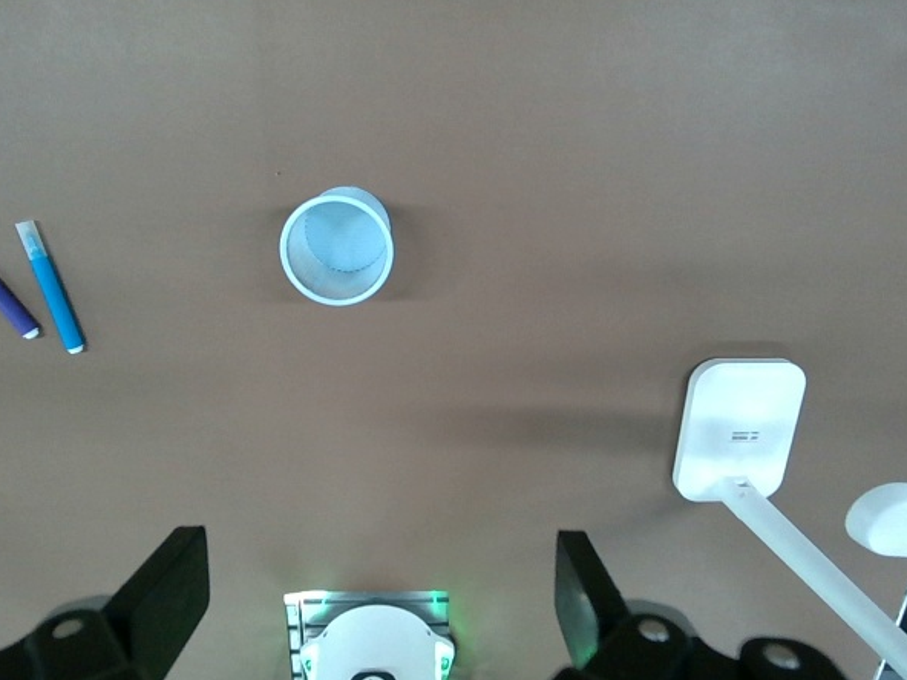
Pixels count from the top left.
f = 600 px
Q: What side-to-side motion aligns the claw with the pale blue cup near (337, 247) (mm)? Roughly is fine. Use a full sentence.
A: The horizontal offset in the image from the tool tip to the pale blue cup near (337, 247) is 71 mm left.
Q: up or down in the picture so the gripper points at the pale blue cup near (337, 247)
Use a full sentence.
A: For the jaws to point directly at the pale blue cup near (337, 247), the camera frame direction is up.
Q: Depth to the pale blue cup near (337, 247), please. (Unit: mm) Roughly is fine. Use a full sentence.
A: The image puts the pale blue cup near (337, 247) at a depth of 565 mm.
